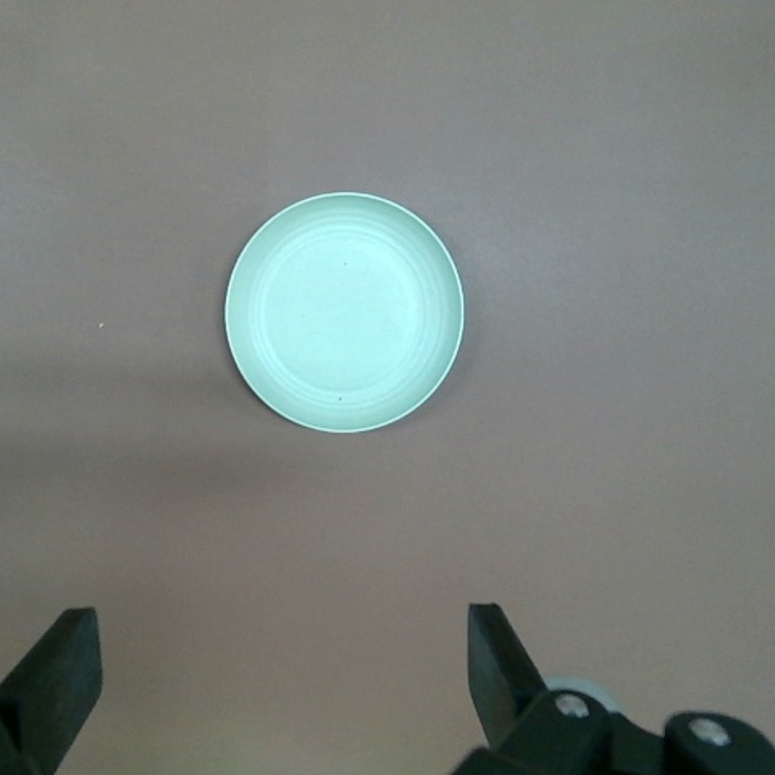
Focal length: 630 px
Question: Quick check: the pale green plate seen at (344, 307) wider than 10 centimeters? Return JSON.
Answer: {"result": true}

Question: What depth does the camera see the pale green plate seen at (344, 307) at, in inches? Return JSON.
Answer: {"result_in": 24.0}

